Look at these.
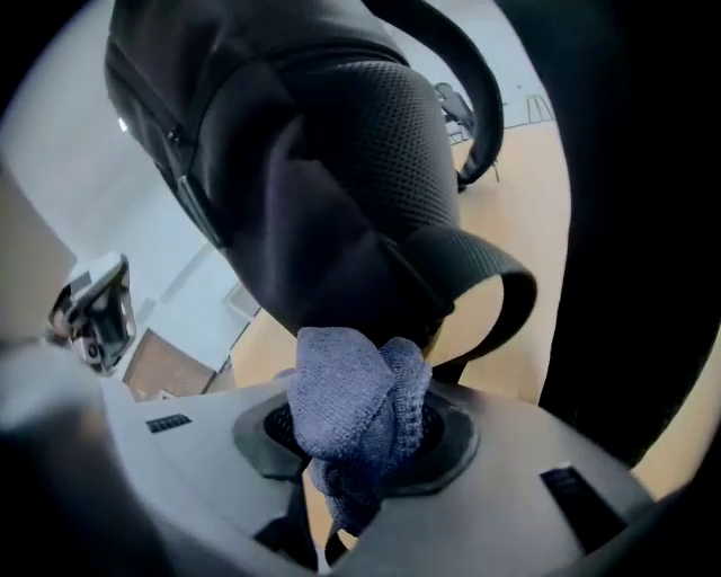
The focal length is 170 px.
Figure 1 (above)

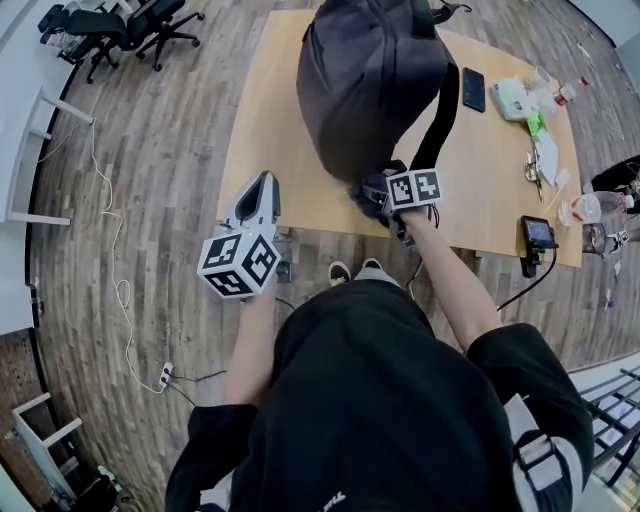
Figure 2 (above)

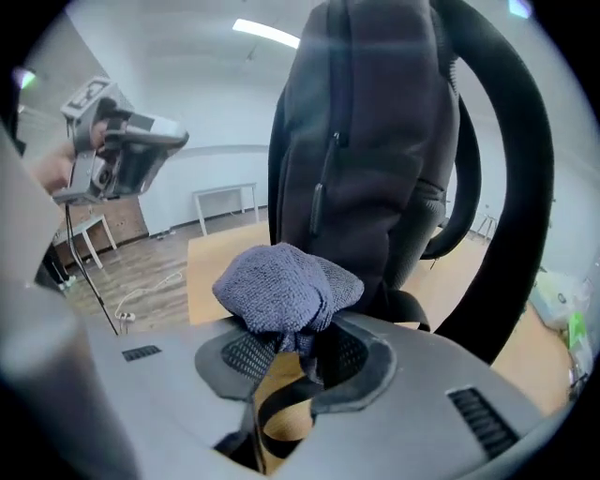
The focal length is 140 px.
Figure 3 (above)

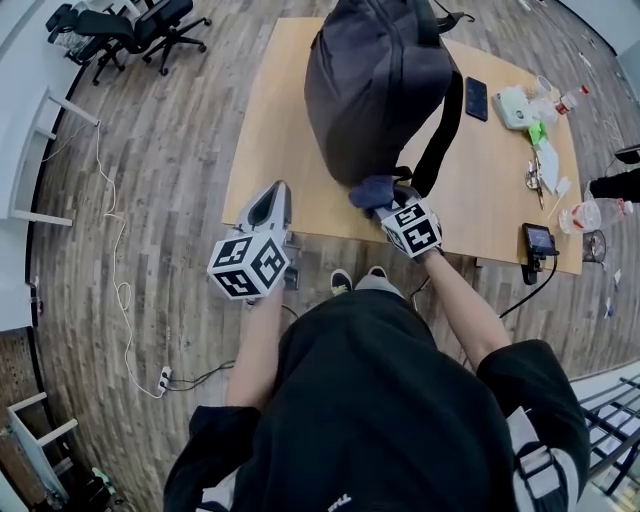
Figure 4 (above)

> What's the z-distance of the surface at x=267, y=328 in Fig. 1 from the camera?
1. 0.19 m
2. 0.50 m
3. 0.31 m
3
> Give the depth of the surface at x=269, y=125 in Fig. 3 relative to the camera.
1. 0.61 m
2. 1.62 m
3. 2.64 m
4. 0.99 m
3
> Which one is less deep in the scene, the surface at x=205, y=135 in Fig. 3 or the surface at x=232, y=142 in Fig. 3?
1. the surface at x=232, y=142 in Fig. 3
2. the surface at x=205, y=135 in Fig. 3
2
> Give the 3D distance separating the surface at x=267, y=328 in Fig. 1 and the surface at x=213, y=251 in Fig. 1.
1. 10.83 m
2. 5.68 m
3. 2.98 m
3
